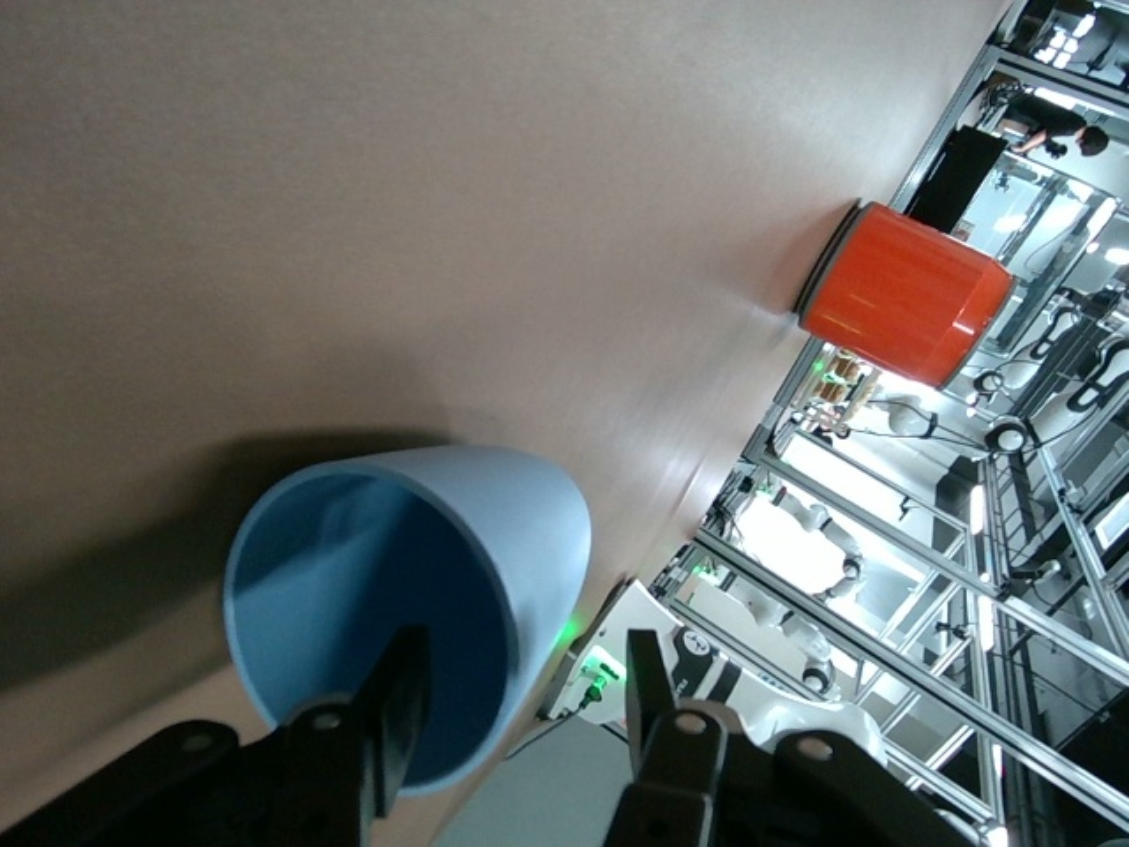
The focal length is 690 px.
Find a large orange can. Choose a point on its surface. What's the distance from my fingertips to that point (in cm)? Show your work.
Where the fingertips would meet: pixel (527, 689), depth ≈ 16.4 cm
Large orange can: pixel (904, 295), depth ≈ 80.3 cm
Forward = object depth − fingertip depth = 80.3 − 16.4 = 63.9 cm
Right of the fingertips ≈ 40.5 cm
Down from the fingertips ≈ -22.2 cm
Total distance = √(forward² + right² + down²) = √(63.9² + 40.5² + (-22.2)²) = 78.8 cm
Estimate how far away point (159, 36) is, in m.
0.092
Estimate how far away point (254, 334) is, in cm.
13.5
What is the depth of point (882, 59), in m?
0.513
